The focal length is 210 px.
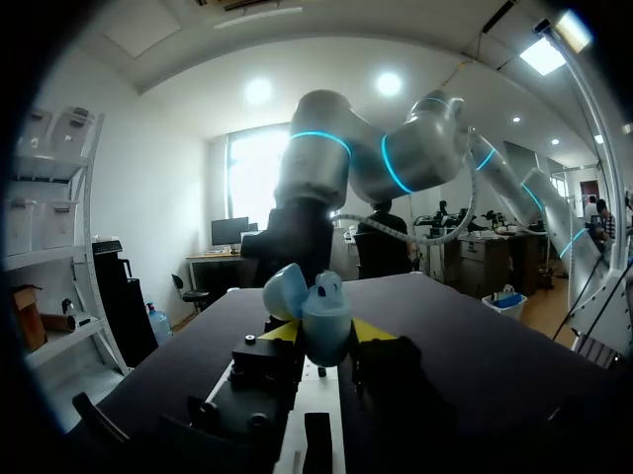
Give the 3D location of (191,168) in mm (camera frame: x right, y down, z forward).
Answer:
(-1749, -954, 2180)

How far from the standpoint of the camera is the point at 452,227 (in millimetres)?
1741

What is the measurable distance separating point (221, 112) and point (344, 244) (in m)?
2.334

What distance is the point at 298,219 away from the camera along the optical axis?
0.218m

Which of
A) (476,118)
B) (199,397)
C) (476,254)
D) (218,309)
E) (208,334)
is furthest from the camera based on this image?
(476,118)

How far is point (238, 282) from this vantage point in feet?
7.893

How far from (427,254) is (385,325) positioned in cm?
233.0

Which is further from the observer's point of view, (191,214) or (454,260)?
(191,214)

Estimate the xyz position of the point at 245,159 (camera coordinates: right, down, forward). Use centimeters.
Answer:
(-114.8, -118.0, 267.2)

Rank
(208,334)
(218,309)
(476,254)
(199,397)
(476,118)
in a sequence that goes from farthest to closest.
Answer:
1. (476,118)
2. (476,254)
3. (218,309)
4. (208,334)
5. (199,397)

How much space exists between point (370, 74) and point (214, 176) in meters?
2.481

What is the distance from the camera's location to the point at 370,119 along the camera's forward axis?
2.618 metres

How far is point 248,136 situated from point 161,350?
307.8 cm

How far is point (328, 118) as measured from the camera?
0.246m

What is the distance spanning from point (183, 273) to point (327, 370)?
239.8 centimetres

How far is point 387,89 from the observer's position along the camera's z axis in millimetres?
1882

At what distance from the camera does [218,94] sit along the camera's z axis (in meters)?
1.661

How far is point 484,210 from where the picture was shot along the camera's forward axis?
247.3cm

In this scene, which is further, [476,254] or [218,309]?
[476,254]

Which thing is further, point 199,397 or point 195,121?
point 195,121

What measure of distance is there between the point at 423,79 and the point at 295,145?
243.8 centimetres

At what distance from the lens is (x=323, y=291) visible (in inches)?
4.26

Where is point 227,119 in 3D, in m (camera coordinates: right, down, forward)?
(-1.318, -1.642, 2.234)
